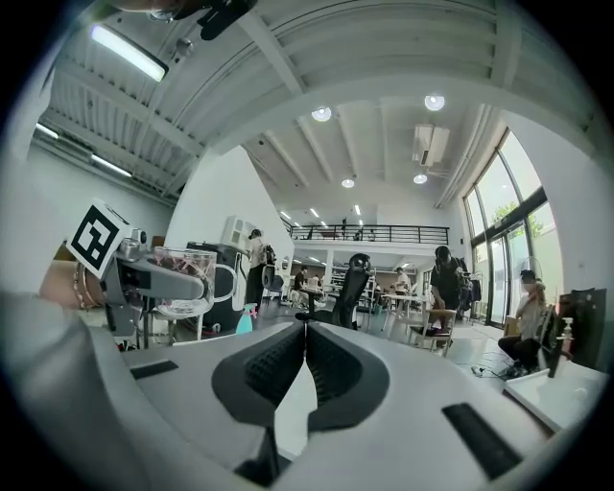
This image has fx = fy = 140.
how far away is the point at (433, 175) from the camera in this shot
472.0 cm.
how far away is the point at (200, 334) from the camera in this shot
87.9 cm.
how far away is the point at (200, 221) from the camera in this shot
173.5 cm.
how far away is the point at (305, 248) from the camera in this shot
717.7 cm.
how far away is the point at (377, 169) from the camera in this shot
566.8 cm.
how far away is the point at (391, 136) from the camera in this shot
394.3 cm.
